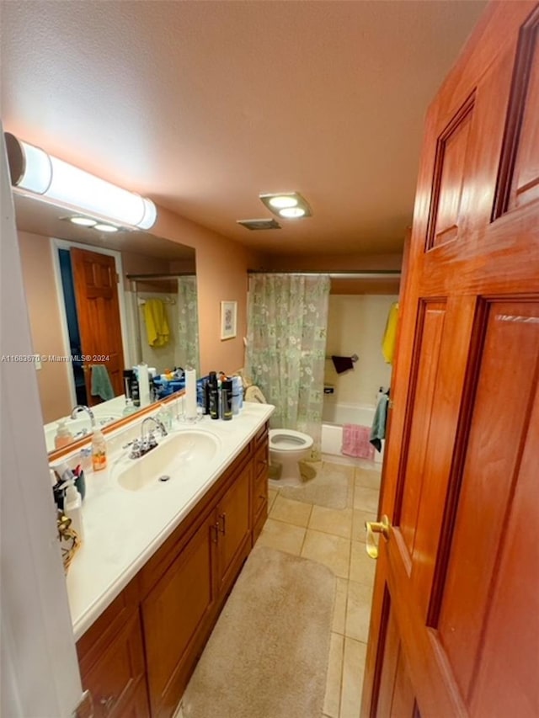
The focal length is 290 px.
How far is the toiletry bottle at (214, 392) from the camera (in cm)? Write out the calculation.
Opposite edges: (213, 371), (214, 419)
Actual span ≈ 31.2 cm
Apparent span = √((214 - 213)² + (419 - 371)²) = 48 px
Depth = focal length · actual span / apparent span = 290 · 31.2 / 48 = 188.5 cm
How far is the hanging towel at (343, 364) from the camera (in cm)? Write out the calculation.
Opposite edges: (331, 360), (353, 360)
Actual span ≈ 27.8 cm
Apparent span = 353 - 331 = 22 px
Depth = focal length · actual span / apparent span = 290 · 27.8 / 22 = 366.5 cm
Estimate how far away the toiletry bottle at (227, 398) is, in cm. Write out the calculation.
Opposite edges: (226, 377), (227, 420)
Actual span ≈ 27.9 cm
Apparent span = √((227 - 226)² + (420 - 377)²) = 43 px
Depth = focal length · actual span / apparent span = 290 · 27.9 / 43 = 188.2 cm
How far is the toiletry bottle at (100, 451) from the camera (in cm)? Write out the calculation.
Opposite edges: (97, 430), (100, 470)
Actual span ≈ 18.0 cm
Apparent span = √((100 - 97)² + (470 - 430)²) = 40 px
Depth = focal length · actual span / apparent span = 290 · 18.0 / 40 = 130.5 cm
